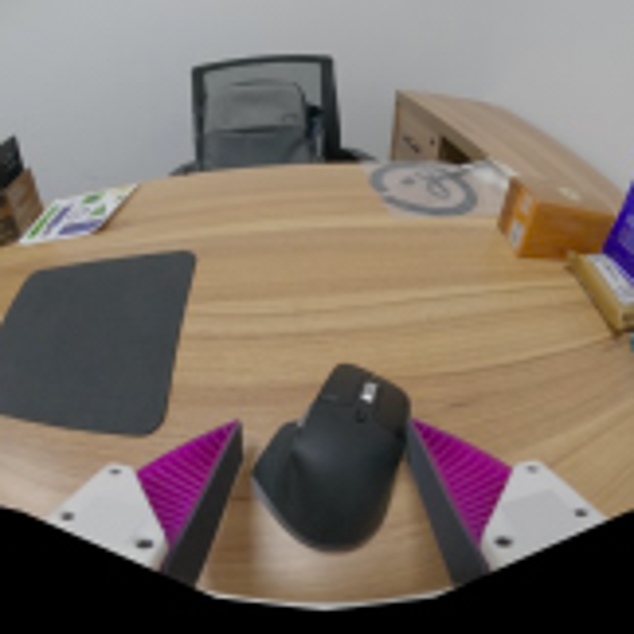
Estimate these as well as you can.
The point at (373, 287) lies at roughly 31 cm from the camera.
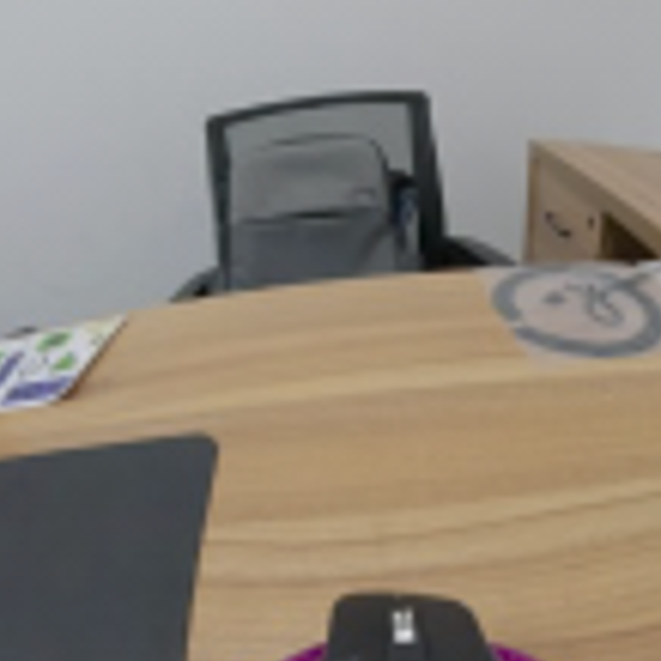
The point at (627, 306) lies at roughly 44 cm from the camera.
